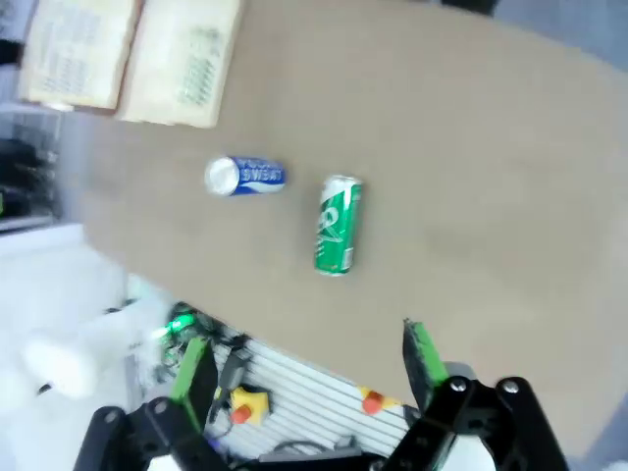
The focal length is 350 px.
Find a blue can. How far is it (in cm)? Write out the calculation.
Pixel: (245, 176)
Edge pixels: (245, 157), (245, 194)
Apparent size = 194 - 157 = 37 px
Physical size ~ 4.8 cm
Depth = focal length * physical size / apparent size = 350 * 4.8 / 37 = 45.4 cm
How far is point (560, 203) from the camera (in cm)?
38.9
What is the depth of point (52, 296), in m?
1.360
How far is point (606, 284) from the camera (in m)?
0.372
